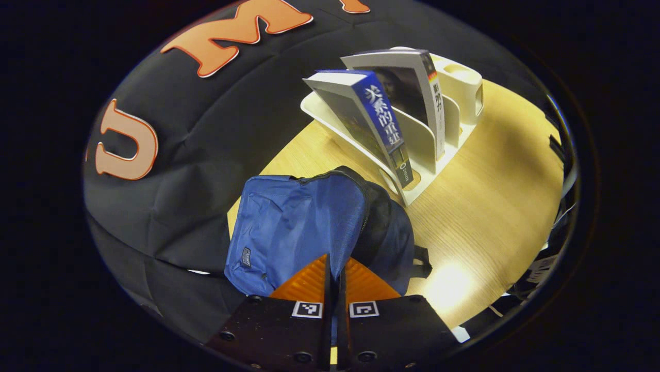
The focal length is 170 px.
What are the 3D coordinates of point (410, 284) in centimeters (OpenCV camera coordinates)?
(13.8, 18.3, 21.1)

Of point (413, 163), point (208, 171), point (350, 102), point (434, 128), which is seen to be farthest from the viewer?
point (208, 171)

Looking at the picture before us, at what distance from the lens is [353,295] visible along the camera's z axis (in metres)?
0.076

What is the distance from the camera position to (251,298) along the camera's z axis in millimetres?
60

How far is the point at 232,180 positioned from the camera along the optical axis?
52.8cm

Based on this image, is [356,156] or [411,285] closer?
[411,285]

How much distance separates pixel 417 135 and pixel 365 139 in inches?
3.27

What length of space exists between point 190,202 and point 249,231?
13.60 inches

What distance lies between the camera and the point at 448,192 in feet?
0.790

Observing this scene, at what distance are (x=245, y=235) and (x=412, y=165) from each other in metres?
0.408

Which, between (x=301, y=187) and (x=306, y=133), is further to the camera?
(x=306, y=133)

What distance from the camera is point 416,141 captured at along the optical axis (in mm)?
226

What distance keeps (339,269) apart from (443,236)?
215 mm

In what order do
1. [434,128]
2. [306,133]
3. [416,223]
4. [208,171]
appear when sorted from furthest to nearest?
[306,133] → [208,171] → [416,223] → [434,128]

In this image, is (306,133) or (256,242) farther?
(306,133)

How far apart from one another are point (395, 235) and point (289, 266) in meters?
0.200

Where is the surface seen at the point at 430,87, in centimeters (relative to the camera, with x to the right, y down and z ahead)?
(12.7, -14.4, 13.9)

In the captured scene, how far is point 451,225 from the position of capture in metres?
0.218

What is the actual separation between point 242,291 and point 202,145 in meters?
0.444

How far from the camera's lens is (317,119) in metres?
0.251

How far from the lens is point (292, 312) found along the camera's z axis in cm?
5.5

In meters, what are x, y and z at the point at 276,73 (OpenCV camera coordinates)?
(-0.145, -0.366, 0.333)

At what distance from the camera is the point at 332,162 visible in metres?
0.437
